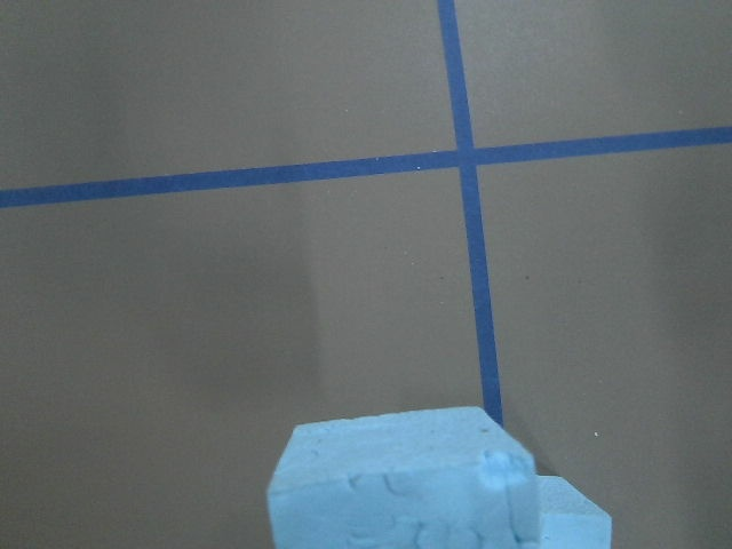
Query: Give me the range from the camera to point [136, 170].
Result: The depth of point [136, 170] is 11.6 inches.
Query: Point [136, 76] is how far from the camera?
Result: Along the camera's viewing axis, point [136, 76] is 11.8 inches out.
Query: Is it more than 5.3 inches from the camera to point [464, 148]? Return a boolean.
Result: true
Query: Please report the distance between the lens and point [321, 144].
Result: The camera sees point [321, 144] at a depth of 11.7 inches.
Query: How far off is point [72, 53] from whoever took this picture?
Result: The image puts point [72, 53] at a depth of 11.8 inches.
